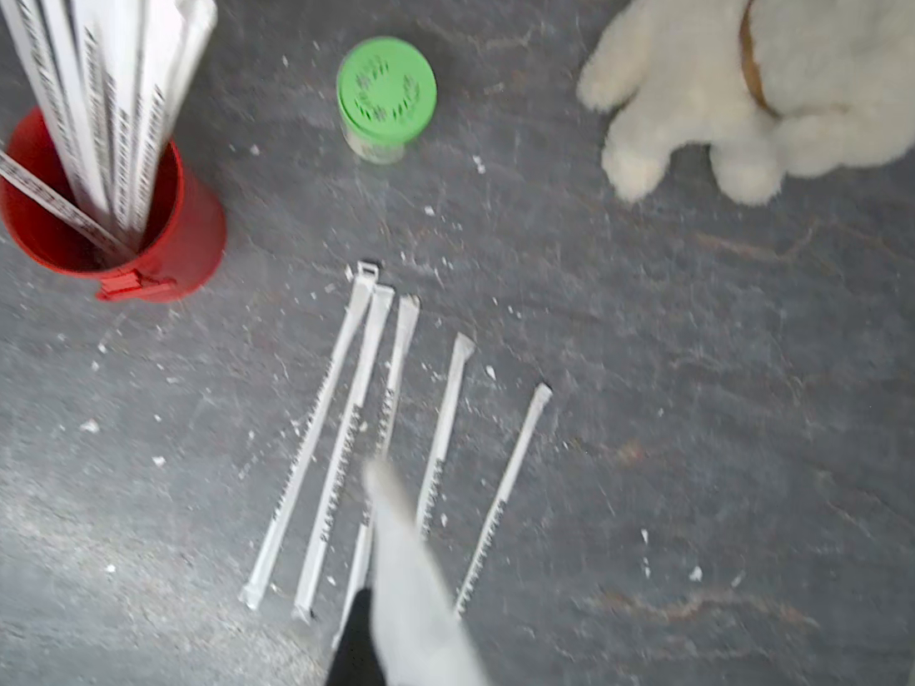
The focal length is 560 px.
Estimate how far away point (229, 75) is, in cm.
42.0
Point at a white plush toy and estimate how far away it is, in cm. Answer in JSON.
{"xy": [793, 57], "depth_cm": 29.1}
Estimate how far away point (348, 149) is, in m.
0.423
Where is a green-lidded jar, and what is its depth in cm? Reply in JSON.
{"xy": [388, 81], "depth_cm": 37.9}
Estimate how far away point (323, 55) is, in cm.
42.8
